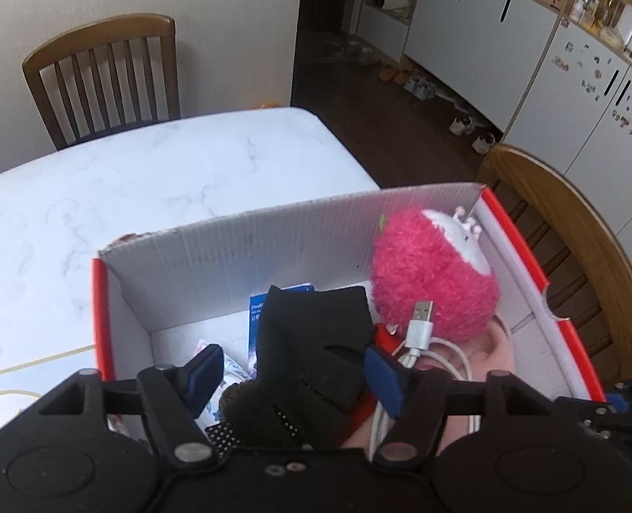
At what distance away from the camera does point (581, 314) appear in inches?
17.29

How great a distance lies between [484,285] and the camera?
0.194 m

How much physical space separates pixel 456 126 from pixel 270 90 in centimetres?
120.4

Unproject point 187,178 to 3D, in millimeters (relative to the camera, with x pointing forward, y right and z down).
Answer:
(355, -138, -85)

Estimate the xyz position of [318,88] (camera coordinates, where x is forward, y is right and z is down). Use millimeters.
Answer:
(1954, 23, -1023)

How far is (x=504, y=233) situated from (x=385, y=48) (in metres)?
2.603

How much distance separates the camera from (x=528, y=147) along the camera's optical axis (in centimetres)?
154.5

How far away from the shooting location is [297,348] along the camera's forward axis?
0.202 meters

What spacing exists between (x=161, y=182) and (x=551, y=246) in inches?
22.79

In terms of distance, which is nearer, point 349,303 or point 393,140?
point 349,303

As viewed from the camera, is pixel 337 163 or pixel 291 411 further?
pixel 337 163

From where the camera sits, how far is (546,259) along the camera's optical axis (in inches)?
19.67

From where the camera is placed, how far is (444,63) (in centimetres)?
185.2

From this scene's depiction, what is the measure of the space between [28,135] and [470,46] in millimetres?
2160

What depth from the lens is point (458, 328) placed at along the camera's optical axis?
0.194 m

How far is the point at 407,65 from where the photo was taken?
7.135 ft

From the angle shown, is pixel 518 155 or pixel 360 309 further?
pixel 518 155

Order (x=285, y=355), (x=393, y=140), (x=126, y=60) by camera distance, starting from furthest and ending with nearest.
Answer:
(x=393, y=140), (x=126, y=60), (x=285, y=355)

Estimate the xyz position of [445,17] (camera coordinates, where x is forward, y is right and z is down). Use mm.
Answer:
(1654, 803, -1465)

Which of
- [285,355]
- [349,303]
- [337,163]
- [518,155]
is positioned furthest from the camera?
[518,155]

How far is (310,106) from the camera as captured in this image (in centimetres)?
180.7

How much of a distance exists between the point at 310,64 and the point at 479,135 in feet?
4.023

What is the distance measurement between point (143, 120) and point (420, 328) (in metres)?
1.052
